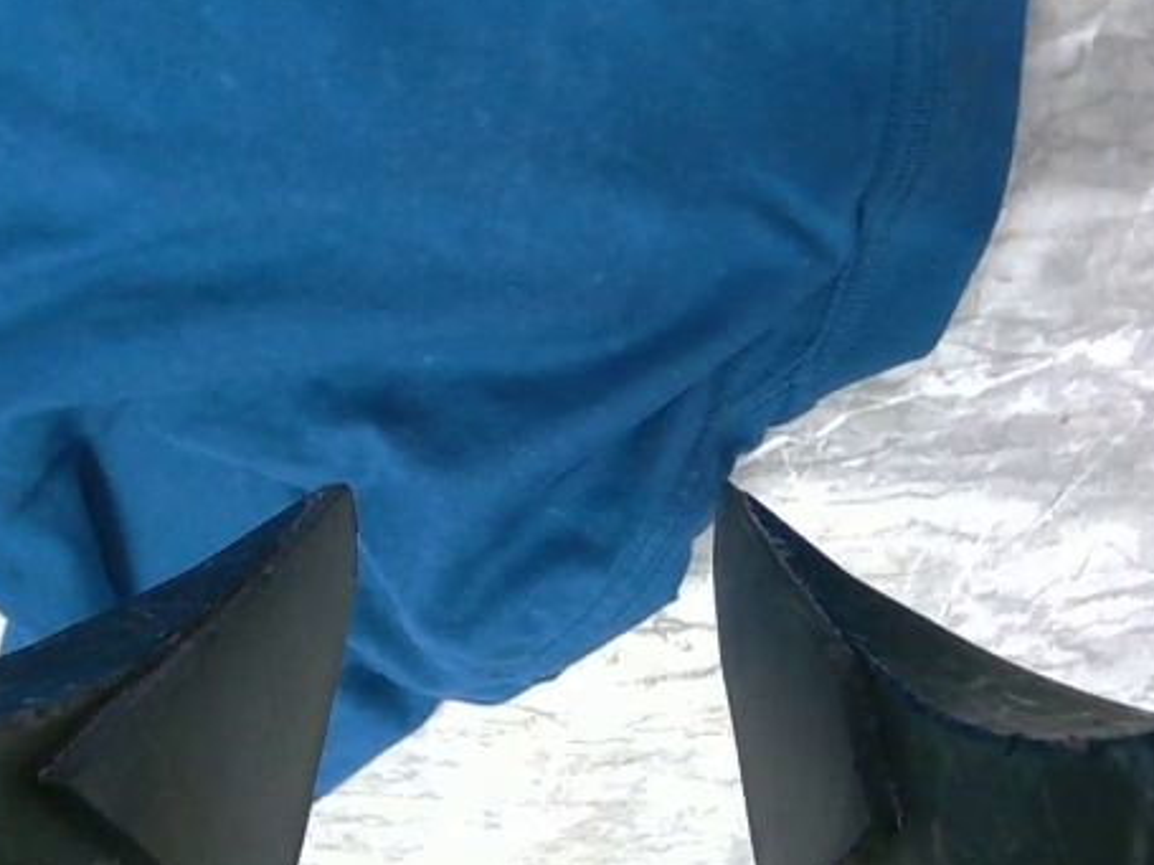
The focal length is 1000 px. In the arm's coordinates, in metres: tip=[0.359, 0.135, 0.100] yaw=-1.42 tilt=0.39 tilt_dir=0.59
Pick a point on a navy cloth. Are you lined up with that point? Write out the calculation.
Navy cloth: at (470, 150)
Spot straight below the gripper: (608, 289)
Offset right in the image ≈ -0.029 m
Offset up in the image ≈ 0.030 m
Image right, in the arm's axes = (cos(yaw), sin(yaw)) = (cos(-1.42), sin(-1.42)) = (0.150, -0.989)
Image up, in the arm's axes = (-sin(yaw), cos(yaw)) = (0.989, 0.150)
Move = offset right × image right + offset up × image up = -0.029 × (0.150, -0.989) + 0.030 × (0.989, 0.150) = (0.025, 0.033) m
Goal = tip + move = (0.359, 0.135) + (0.025, 0.033) = (0.384, 0.168) m
Distance to move = √(0.025² + 0.033²) = 0.041 m
Lined up (within 0.02 m)? 0.041 ≥ 0.02, so no
